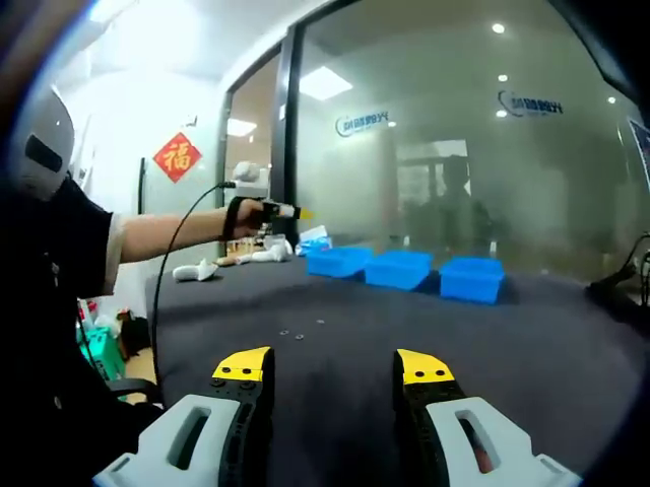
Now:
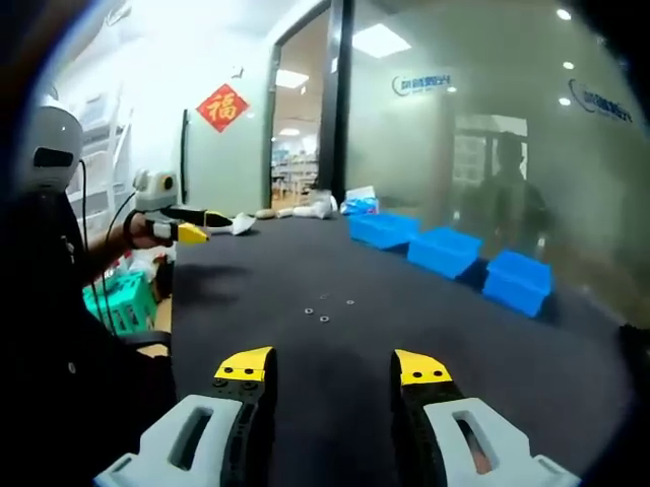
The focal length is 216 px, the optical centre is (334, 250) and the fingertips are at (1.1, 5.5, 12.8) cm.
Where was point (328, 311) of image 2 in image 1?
[302, 331]
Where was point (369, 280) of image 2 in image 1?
[333, 303]
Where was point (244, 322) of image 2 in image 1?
[223, 352]
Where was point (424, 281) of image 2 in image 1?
[384, 297]
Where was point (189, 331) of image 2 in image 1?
[174, 364]
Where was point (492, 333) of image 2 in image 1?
[456, 322]
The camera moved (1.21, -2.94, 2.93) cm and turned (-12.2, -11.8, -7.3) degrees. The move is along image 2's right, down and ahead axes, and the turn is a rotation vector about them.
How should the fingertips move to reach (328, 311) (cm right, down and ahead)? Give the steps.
Same point in image 1: (302, 331)
Lens distortion: too large to triangulate
Depth ≈ 25.6 cm
Right of the camera ≈ -0.7 cm
Down from the camera ≈ 7.5 cm
From the fingertips = (right, down, depth) - fingertips = (-0.7, 7.5, 25.6) - (1.1, 5.5, 12.8) = (-1.8, 2.0, 12.8) cm
Would the fingertips close on that exact spot? no
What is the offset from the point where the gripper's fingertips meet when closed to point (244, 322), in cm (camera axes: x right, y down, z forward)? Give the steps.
Same point in image 1: (223, 352)
Lens distortion: too large to triangulate
Depth ≈ 22.3 cm
Right of the camera ≈ -10.5 cm
Down from the camera ≈ 8.3 cm
From the fingertips = (right, down, depth) - fingertips = (-10.5, 8.3, 22.3) - (1.1, 5.5, 12.8) = (-11.6, 2.8, 9.5) cm
Would the fingertips close on that exact spot? no
